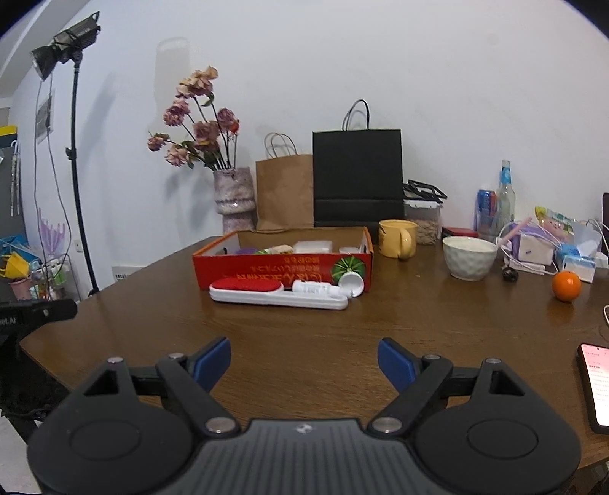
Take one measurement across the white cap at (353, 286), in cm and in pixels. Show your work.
True size: about 4.3 cm
Edges: (344, 274), (360, 294)
Size in the image = sqrt((360 - 344)^2 + (294 - 274)^2) = 26 px
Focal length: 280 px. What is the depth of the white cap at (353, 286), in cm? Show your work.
Distance from the camera = focal length * true size / size in the image = 280 * 4.3 / 26 = 46.3 cm
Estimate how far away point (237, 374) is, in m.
0.294
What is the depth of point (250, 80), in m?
0.804
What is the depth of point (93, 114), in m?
1.023
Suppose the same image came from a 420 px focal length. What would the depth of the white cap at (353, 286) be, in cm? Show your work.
Distance from the camera = focal length * true size / size in the image = 420 * 4.3 / 26 = 69.5 cm
